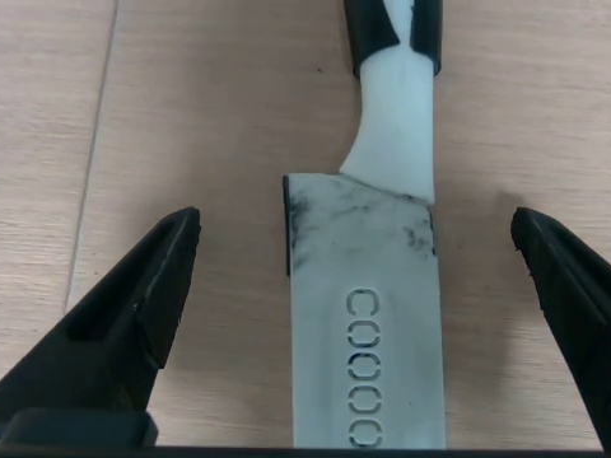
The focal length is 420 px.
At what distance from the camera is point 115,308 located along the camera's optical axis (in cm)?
9.0

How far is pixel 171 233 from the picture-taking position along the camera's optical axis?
120mm

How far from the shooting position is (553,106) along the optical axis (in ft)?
0.475

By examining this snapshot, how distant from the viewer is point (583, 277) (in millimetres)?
96

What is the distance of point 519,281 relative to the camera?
0.459ft

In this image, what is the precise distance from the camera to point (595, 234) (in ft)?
0.479

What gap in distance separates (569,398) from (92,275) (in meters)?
0.172

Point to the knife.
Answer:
[362, 318]

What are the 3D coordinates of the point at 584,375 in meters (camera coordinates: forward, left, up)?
(0.093, -0.065, -0.034)

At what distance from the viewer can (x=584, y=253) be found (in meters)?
0.098

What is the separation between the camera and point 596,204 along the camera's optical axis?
145 millimetres

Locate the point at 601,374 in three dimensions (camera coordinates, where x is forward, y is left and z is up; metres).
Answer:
(0.087, -0.065, -0.032)

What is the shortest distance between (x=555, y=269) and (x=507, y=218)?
45 millimetres

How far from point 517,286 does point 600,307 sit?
50 mm

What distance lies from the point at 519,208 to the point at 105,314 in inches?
4.94
